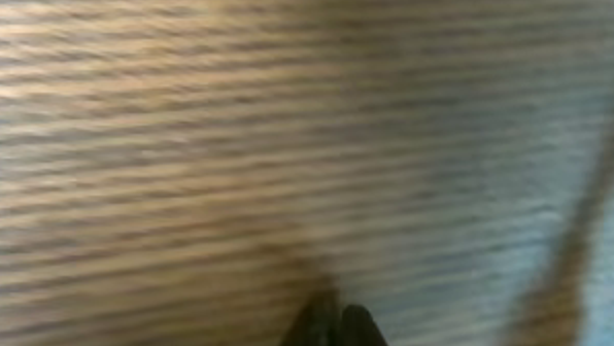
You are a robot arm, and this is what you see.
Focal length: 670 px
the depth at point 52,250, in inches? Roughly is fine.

3in

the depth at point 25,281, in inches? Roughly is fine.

3in

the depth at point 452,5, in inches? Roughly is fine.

3in

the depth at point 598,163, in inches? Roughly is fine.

4in

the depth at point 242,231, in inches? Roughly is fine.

4in

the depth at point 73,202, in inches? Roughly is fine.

3in

